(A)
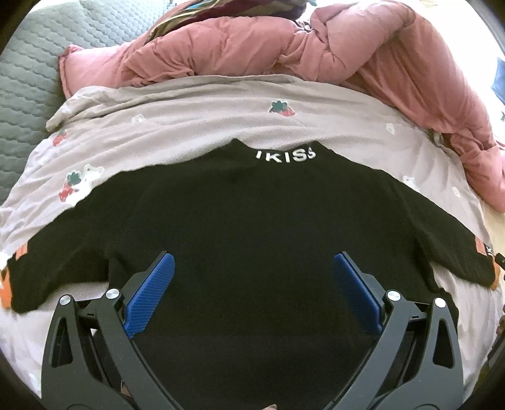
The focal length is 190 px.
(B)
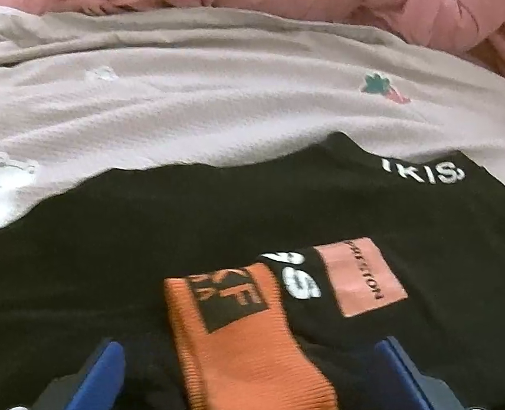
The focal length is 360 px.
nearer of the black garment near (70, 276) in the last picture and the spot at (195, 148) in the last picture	the black garment near (70, 276) in the last picture
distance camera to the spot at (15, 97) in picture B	293 mm
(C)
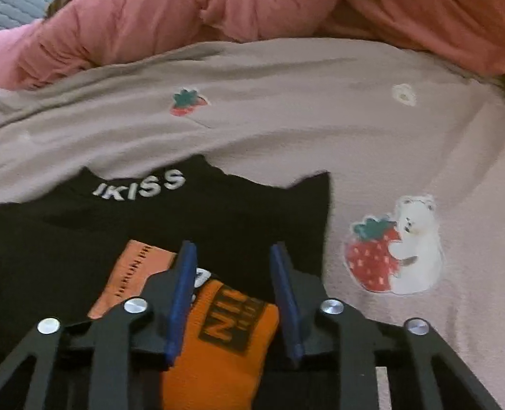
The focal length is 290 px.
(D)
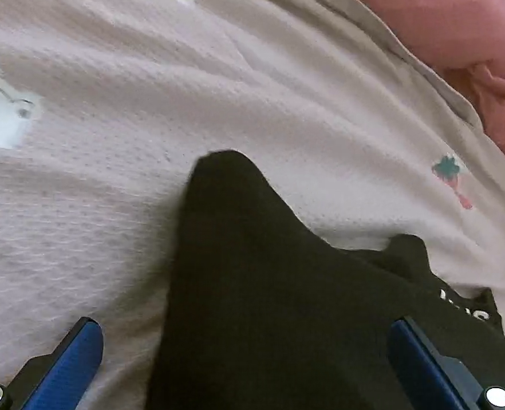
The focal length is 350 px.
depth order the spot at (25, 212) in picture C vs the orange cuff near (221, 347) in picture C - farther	the spot at (25, 212) in picture C
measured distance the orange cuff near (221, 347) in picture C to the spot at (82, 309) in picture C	103 mm
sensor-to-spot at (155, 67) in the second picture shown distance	360 mm
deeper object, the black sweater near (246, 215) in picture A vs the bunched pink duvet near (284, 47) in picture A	the bunched pink duvet
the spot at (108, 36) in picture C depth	389 mm
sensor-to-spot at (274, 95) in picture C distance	342 mm
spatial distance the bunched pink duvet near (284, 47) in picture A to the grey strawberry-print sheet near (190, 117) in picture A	295 mm
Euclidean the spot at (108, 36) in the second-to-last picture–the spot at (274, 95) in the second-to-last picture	309 mm
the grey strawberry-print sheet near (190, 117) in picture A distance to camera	337 mm
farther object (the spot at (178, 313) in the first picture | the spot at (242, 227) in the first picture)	the spot at (242, 227) in the first picture
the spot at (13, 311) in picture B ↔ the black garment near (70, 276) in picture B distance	35 mm
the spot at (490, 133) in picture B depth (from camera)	369 mm
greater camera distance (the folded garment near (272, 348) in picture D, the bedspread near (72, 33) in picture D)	the bedspread
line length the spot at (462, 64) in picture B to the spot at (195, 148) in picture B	440 mm
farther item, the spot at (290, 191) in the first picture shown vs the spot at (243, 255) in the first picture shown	the spot at (290, 191) in the first picture shown
